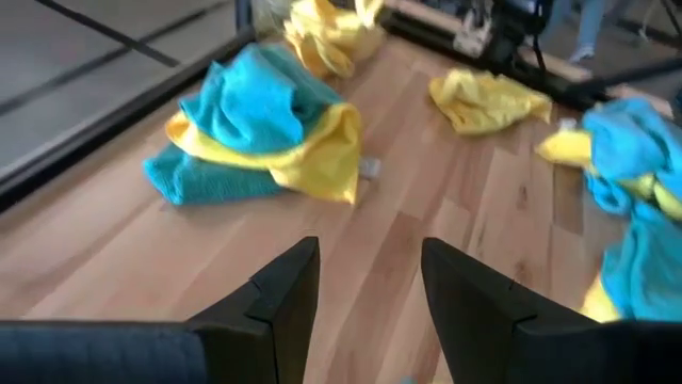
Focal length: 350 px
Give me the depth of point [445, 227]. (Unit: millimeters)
396 millimeters.
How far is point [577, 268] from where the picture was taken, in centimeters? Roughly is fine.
Roughly 39 centimeters from the viewpoint.
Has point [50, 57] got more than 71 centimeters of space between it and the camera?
Yes.
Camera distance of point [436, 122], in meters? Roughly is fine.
It's roughly 0.52 meters from the lens.
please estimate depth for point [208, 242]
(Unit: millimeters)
331 millimeters from the camera.
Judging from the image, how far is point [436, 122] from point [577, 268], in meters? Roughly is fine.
About 0.26 meters apart.
